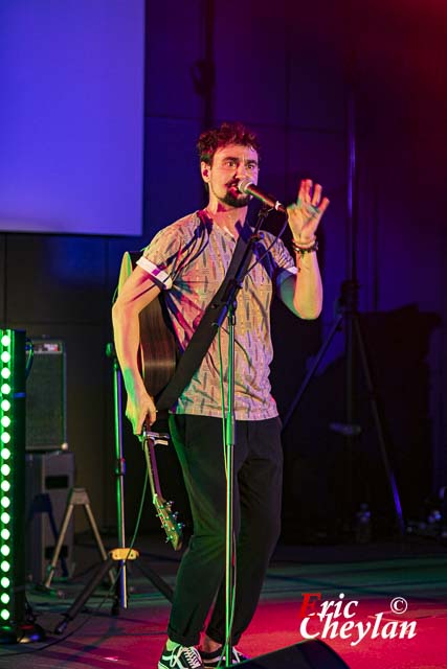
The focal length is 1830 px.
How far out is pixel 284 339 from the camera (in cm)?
1165

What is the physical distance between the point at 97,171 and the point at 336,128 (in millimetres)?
2348

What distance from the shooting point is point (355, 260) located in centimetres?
1082

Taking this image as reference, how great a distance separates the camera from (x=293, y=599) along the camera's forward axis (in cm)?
801

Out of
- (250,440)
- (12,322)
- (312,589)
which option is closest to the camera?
(250,440)

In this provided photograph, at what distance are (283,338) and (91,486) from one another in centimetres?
163

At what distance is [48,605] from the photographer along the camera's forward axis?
7880 millimetres

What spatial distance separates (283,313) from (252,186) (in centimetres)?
646

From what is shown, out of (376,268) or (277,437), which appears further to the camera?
(376,268)

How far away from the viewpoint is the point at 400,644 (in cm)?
658

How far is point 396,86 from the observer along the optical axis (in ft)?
39.3

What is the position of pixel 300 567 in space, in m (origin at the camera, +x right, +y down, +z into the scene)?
(0.40, 1.20, 9.38)

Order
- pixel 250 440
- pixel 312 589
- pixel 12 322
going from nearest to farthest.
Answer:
1. pixel 250 440
2. pixel 312 589
3. pixel 12 322

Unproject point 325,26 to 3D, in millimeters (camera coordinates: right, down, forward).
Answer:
(655, -1987, 11775)

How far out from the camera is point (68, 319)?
10.9m

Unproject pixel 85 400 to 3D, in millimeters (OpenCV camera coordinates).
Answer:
(-831, 400, 10984)

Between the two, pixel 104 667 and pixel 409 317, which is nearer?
pixel 104 667

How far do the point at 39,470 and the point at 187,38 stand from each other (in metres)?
3.50

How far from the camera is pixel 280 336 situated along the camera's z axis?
11.6 meters

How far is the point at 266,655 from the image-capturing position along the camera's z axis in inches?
167

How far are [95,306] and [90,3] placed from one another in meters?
1.94

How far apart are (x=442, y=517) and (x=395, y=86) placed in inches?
114

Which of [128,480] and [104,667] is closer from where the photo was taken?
[104,667]
